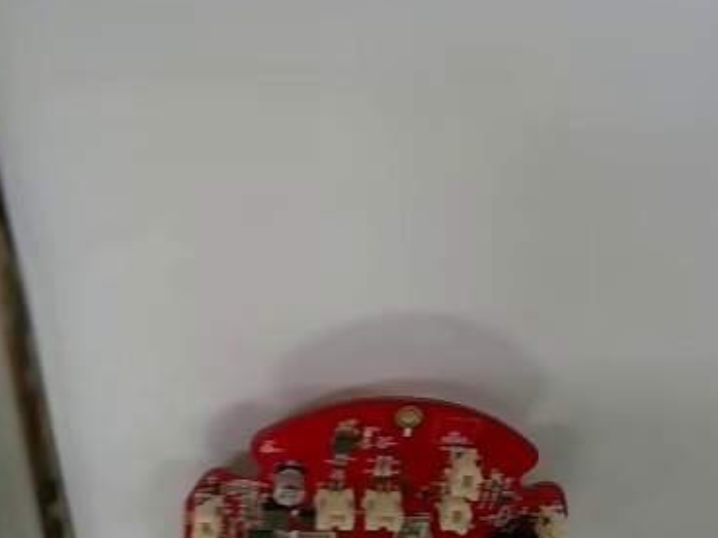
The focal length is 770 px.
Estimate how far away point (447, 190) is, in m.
0.167
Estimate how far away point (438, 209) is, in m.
0.168
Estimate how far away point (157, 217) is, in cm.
15.8
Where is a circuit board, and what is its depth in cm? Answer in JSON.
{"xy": [359, 523], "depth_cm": 17.9}
